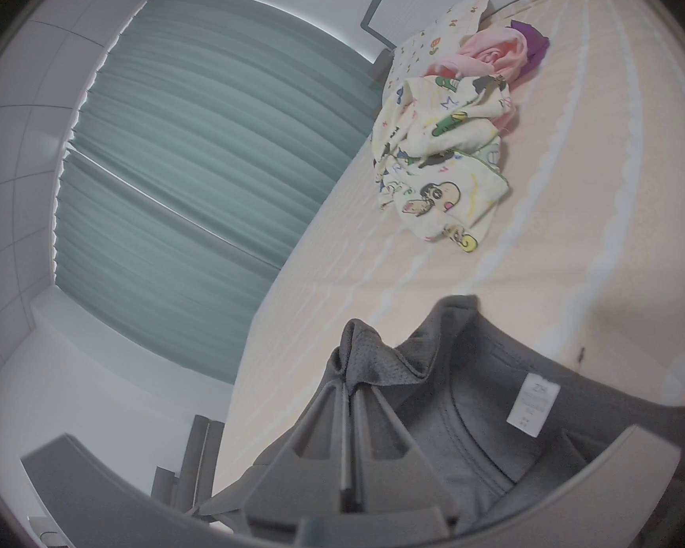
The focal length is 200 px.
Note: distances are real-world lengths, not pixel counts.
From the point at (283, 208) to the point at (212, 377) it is two hundred nine centimetres.
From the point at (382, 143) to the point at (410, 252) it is nineteen centimetres.
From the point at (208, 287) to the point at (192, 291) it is seventeen centimetres.
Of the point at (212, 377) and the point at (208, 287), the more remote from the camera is the point at (212, 377).
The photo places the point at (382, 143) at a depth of twenty-nine centimetres.
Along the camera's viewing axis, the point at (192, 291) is one hundred fifty-seven centimetres out.
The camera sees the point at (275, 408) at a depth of thirty-four centimetres.
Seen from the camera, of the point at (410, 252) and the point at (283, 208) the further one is the point at (283, 208).
